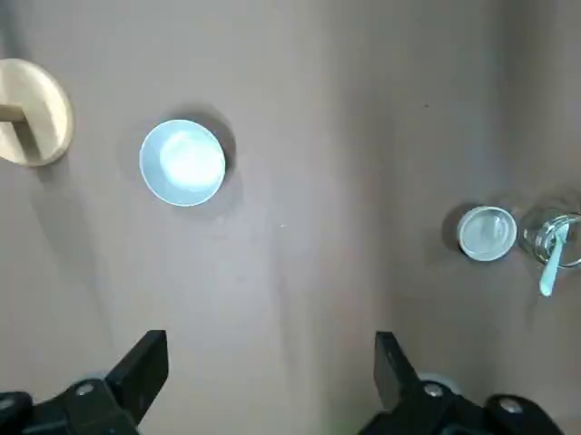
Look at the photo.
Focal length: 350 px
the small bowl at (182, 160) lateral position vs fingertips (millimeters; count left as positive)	+162
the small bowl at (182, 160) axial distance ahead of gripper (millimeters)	383
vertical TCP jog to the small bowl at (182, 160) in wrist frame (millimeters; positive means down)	-95
